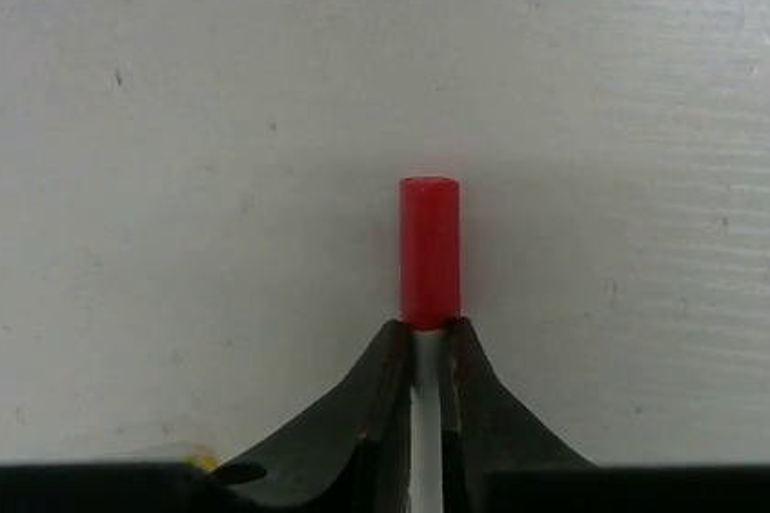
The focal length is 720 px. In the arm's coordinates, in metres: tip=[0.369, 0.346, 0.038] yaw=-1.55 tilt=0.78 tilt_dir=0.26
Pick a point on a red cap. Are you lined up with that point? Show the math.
Red cap: at (430, 199)
Spot straight below the gripper: (440, 327)
Error right in the picture ~ 0.001 m
Error up in the picture ~ 0.029 m
Picture right, in the arm's axes = (cos(yaw), sin(yaw)) = (cos(-1.55), sin(-1.55)) = (0.021, -1.000)
Picture up, in the arm's axes = (-sin(yaw), cos(yaw)) = (1.000, 0.021)
Move = error right * picture right + error up * picture up = 0.001 * (0.021, -1.000) + 0.029 * (1.000, 0.021) = (0.029, 0.000) m
Goal = tip + move = (0.369, 0.346) + (0.029, 0.000) = (0.398, 0.346) m
Distance to move = sqrt(0.029**2 + 0.000**2) = 0.029 m
Lined up (within 0.02 m)? 0.029 >= 0.02, so no
